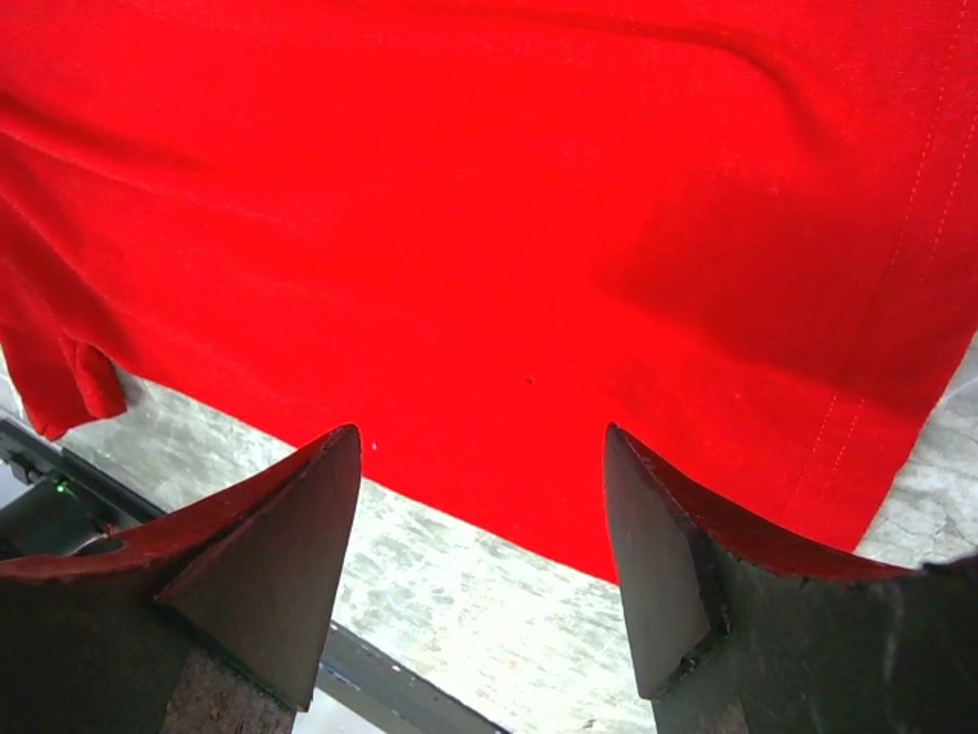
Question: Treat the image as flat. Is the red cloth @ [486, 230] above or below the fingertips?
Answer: above

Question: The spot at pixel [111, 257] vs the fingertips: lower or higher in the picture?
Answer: higher

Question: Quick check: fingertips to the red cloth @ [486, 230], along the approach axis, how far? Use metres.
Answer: 0.070 m

